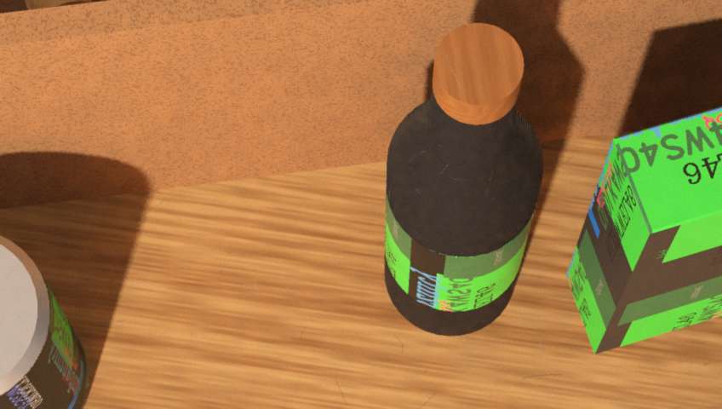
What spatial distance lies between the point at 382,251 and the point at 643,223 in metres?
0.194

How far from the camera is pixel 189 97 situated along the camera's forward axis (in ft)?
2.401

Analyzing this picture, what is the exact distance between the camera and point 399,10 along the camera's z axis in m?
0.681

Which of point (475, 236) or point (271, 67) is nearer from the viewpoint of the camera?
point (475, 236)

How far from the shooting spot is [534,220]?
0.820m

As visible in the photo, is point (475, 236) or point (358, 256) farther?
point (358, 256)

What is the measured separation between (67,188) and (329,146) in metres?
0.121

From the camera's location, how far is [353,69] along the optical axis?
0.727 metres

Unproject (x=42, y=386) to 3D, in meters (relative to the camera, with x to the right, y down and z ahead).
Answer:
(-0.128, 0.073, 0.715)

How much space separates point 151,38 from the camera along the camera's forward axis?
0.676 metres

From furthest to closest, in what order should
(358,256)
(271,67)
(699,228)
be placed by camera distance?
(358,256) → (271,67) → (699,228)

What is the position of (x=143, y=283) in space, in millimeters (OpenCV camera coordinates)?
(-99, 36, 811)

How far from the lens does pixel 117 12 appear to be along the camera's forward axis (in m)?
0.669

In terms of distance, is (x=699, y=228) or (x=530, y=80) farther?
(x=530, y=80)

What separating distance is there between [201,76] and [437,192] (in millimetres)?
118

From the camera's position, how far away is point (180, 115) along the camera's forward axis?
74.8cm

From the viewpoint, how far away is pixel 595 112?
0.806 meters

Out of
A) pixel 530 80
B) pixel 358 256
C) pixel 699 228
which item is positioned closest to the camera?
pixel 699 228

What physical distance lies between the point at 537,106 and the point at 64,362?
0.772 ft

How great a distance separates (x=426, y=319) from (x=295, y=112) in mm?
109

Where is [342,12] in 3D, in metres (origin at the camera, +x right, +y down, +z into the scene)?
(-0.007, -0.073, 0.676)

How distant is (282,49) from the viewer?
27.56 inches

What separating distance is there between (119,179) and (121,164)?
1.9 cm
